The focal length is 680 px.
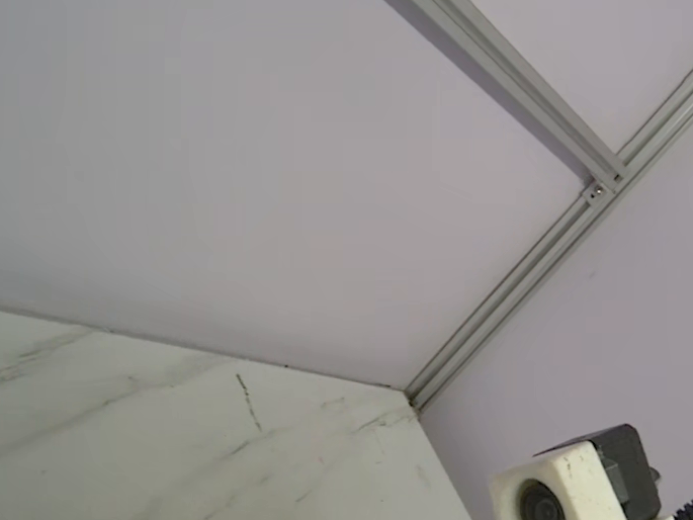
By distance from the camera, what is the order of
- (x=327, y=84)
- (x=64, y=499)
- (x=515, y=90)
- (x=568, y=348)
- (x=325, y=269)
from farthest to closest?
(x=568, y=348), (x=325, y=269), (x=515, y=90), (x=327, y=84), (x=64, y=499)

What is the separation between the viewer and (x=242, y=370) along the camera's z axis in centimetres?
73.5

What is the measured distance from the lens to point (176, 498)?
1.830 feet

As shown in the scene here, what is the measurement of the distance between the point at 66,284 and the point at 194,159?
0.150 metres

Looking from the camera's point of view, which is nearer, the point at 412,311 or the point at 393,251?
the point at 393,251

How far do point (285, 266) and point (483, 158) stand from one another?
0.232 meters

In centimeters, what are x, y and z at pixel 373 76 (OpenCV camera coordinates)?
(3.0, -14.3, 62.5)

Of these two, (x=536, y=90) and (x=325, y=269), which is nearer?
(x=536, y=90)

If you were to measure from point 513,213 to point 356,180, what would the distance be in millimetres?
228

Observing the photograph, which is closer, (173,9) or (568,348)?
(173,9)

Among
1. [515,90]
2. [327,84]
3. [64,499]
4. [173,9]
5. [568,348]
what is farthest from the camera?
[568,348]

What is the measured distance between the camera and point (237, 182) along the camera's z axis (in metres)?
0.639

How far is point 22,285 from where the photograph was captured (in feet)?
2.043

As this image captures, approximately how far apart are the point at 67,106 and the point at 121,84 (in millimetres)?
39

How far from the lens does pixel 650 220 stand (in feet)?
2.602

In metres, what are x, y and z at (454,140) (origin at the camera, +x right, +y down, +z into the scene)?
(0.113, -0.110, 0.705)

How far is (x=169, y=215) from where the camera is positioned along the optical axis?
636mm

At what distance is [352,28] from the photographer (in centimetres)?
58.9

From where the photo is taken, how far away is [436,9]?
56.9 centimetres

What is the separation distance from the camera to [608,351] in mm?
787

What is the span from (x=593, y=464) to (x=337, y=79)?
0.474 m

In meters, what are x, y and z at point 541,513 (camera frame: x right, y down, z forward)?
(0.059, 0.072, 0.192)

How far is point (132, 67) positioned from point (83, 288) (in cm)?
19.5
